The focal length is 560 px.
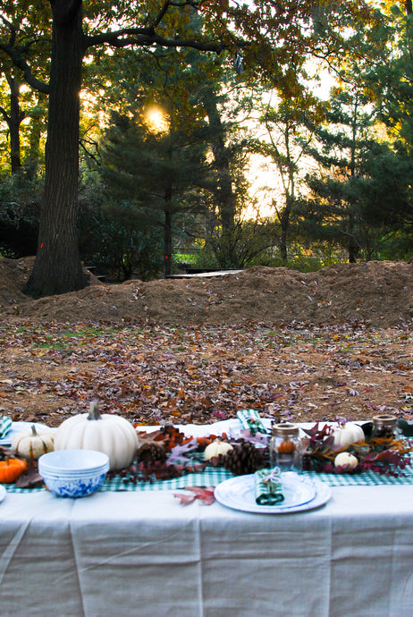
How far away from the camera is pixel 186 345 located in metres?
8.38

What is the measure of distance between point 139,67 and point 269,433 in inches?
730

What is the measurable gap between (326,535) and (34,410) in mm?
4006

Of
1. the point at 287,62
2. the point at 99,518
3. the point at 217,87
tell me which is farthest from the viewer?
the point at 217,87

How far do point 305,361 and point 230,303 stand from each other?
14.6 feet

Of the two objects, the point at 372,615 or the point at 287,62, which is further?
the point at 287,62

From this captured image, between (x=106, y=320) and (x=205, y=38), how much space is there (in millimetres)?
8844

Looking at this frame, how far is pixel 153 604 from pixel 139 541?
0.17 m

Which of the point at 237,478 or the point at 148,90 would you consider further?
the point at 148,90

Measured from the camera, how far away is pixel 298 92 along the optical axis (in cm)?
1434

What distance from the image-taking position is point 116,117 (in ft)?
62.4

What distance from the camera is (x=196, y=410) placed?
16.7 ft

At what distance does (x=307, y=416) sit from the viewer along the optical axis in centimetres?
487

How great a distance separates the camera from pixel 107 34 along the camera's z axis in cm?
1294

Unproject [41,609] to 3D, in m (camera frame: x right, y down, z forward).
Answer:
(-0.42, 0.77, 1.43)

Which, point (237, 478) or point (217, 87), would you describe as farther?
point (217, 87)

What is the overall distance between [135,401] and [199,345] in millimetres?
3162

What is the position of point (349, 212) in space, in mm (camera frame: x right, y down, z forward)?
(5372, -3621, 21125)

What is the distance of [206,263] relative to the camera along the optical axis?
2050 cm

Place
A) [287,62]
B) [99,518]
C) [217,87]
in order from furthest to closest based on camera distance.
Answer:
[217,87] → [287,62] → [99,518]

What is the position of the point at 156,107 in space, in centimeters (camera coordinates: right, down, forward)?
(-165, -667, 1862)

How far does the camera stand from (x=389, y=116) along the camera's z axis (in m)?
16.6

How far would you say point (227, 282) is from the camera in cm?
1221
